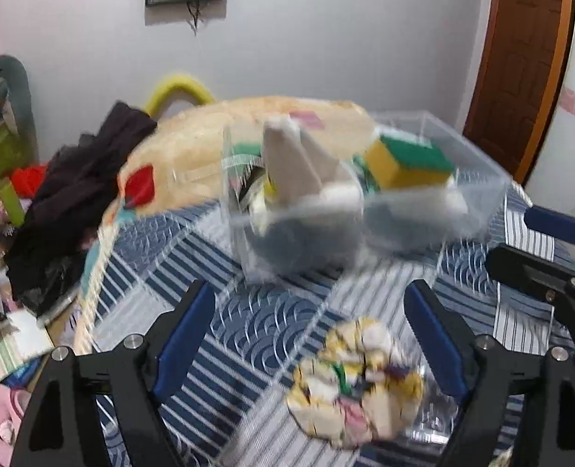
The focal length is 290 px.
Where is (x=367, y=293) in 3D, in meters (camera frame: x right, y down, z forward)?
(0.065, 0.050, 0.227)

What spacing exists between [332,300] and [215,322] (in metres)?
0.095

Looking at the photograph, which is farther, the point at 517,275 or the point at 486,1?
the point at 486,1

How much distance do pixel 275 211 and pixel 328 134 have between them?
179mm

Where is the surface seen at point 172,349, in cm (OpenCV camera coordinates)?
(-3.5, 3.5, 7.6)

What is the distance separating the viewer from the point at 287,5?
1.134 metres

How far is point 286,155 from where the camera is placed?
0.166 metres

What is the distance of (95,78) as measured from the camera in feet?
3.506

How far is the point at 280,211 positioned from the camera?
185 millimetres

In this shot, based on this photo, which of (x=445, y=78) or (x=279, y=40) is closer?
(x=279, y=40)

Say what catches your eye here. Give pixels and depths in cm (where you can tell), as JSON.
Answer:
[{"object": "beige blanket", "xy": [216, 140]}, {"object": "green-and-yellow sponge", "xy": [408, 161], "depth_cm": 19.3}, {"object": "wooden door", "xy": [528, 47], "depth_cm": 108.0}, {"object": "crumpled yellow-and-white printed cloth", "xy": [356, 381], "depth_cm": 15.7}, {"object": "beige cloth", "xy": [296, 161], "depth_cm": 17.0}, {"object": "clear plastic bin", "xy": [472, 205]}]

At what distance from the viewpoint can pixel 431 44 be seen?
1.462 metres

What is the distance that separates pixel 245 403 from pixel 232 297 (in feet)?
0.289

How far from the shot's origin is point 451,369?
0.215ft

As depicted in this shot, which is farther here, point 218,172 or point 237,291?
point 218,172

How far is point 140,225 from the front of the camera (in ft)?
0.920

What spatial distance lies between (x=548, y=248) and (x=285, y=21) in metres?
1.523

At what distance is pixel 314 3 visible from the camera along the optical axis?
1.156 meters
